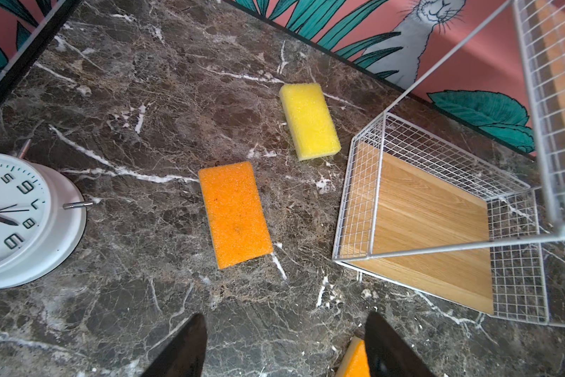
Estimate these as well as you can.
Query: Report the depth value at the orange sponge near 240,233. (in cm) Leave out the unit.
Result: 29.0
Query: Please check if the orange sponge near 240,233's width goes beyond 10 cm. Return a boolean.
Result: False
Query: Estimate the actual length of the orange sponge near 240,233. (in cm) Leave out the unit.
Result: 11.5
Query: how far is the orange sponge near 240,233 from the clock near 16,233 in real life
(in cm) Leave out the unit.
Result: 19.9
